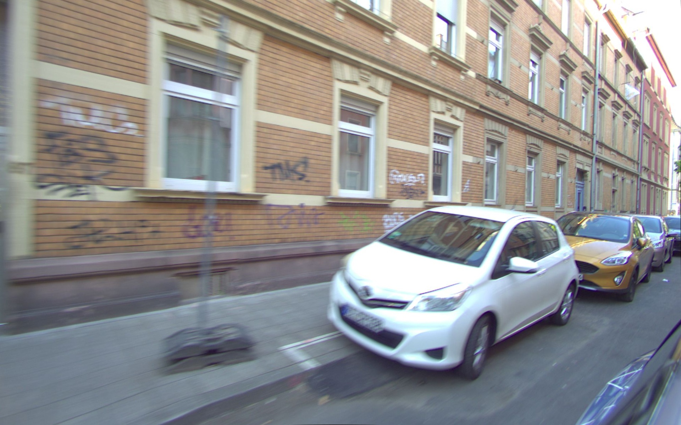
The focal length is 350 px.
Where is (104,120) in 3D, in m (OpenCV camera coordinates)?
(-2.78, -1.02, 4.22)

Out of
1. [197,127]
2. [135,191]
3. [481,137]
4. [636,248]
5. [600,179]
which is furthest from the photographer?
[600,179]

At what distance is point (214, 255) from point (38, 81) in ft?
9.07

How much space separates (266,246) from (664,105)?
41095mm

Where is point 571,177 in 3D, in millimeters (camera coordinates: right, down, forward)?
(10399, -1290, 15509)

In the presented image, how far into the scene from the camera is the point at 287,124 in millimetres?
5918

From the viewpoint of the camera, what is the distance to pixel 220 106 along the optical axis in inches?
135

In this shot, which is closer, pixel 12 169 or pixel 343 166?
pixel 12 169

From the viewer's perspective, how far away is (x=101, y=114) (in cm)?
418

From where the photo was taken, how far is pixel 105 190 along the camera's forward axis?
14.0 ft

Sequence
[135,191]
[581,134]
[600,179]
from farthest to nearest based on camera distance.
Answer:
[600,179] > [581,134] > [135,191]

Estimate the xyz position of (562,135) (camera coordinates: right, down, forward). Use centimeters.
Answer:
(922, -288, 1435)

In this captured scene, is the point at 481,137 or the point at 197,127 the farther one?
the point at 481,137

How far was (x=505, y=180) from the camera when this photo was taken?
445 inches

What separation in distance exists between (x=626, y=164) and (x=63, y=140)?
89.9 feet

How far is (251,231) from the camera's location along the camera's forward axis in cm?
551

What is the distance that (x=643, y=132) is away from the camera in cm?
2556

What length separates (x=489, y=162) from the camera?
11.7 meters

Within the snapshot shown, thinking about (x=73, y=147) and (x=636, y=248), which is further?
(x=636, y=248)

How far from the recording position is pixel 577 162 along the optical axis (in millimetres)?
15937

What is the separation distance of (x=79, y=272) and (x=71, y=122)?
1.64m

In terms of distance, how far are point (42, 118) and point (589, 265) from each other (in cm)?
812

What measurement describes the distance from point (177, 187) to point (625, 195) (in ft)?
91.8
